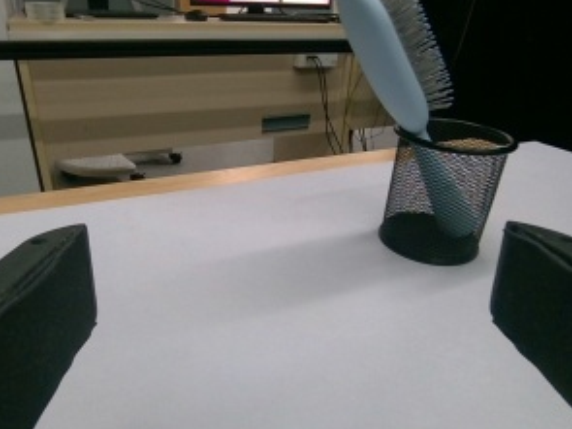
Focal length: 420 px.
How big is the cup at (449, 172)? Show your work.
Physical span ≈ 12.5 cm
Edge pixels: (434, 263), (459, 121)
Span in the image = √((459 - 434)² + (263 - 121)²) = 144 px
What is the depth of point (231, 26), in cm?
144.1
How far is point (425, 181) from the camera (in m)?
0.313
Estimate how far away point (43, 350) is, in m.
0.071
